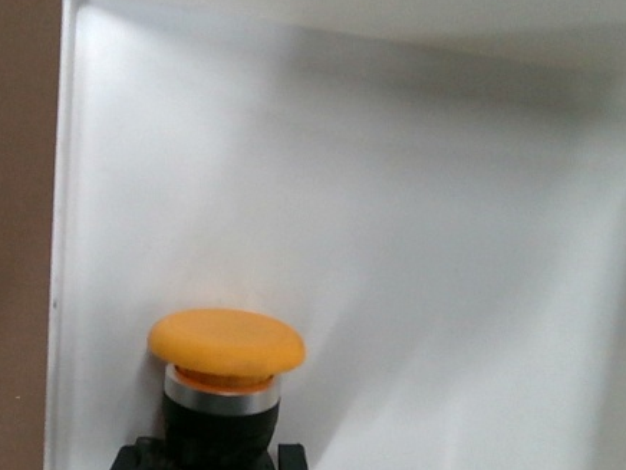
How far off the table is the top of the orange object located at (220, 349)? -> 24 cm
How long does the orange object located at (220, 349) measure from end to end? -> 4 cm
